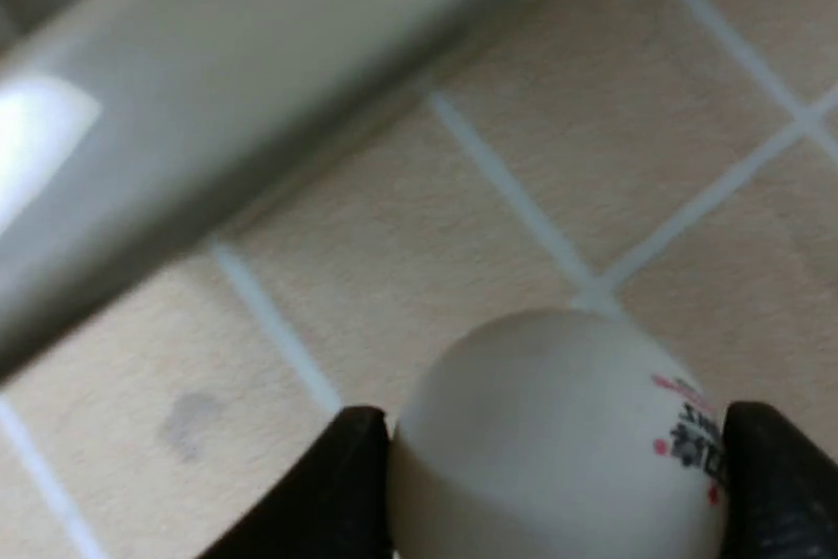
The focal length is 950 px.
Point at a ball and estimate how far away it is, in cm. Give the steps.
Position in the image: (556, 477)
Opposite edges: (391, 450), (721, 450)
Span in pixels = 721 - 391 = 330 px
Actual span: about 3.5 cm
Distance from the camera = focal length * actual span / span in pixels = 950 * 3.5 / 330 = 10.1 cm
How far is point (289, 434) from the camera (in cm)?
13.5
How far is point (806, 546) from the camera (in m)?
0.085
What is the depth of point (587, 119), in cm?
13.8
